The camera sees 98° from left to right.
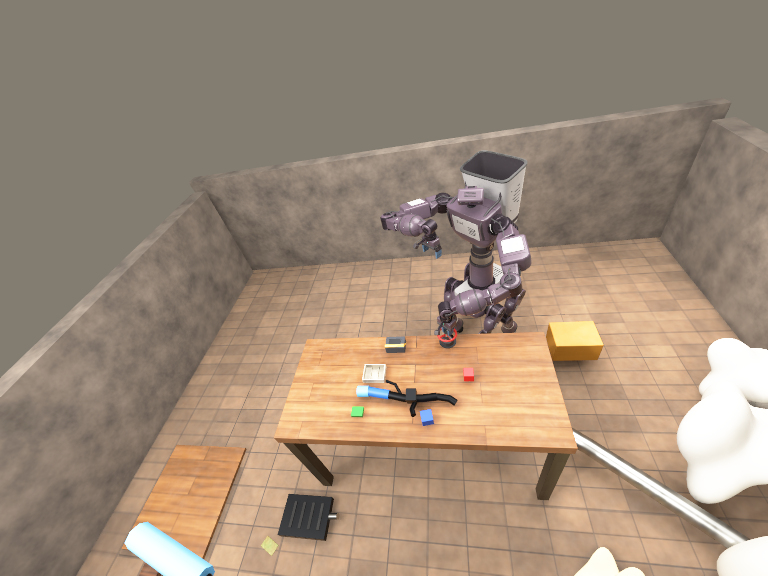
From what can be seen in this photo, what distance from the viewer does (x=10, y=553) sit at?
5.985 ft

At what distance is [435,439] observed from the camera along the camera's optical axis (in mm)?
1541

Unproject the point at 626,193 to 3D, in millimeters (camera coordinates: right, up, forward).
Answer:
(2175, 848, 3019)

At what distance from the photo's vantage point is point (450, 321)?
1.76 metres

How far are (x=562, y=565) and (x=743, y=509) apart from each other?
3.259 feet

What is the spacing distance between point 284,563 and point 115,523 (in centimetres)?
130.4

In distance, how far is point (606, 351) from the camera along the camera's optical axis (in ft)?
8.31

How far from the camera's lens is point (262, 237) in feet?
12.56

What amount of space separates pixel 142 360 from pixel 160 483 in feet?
3.00

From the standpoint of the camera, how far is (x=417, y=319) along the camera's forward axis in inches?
122.57

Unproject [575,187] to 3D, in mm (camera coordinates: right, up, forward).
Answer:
(1724, 905, 3032)

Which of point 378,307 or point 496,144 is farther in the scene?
point 378,307

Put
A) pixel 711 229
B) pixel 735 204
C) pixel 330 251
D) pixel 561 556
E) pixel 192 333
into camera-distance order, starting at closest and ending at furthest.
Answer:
pixel 561 556
pixel 735 204
pixel 711 229
pixel 192 333
pixel 330 251

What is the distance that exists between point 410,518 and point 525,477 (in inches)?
28.97

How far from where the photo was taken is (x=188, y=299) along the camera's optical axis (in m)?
3.14

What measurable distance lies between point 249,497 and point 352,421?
1.20 metres

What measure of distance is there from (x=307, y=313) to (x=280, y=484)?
1.59 metres

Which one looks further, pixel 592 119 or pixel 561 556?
pixel 592 119

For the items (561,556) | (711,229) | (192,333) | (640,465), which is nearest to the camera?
(561,556)

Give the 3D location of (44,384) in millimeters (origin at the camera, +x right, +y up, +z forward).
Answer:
(-2036, -579, 2019)

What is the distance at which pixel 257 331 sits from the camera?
3.40m

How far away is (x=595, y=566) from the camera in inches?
66.23
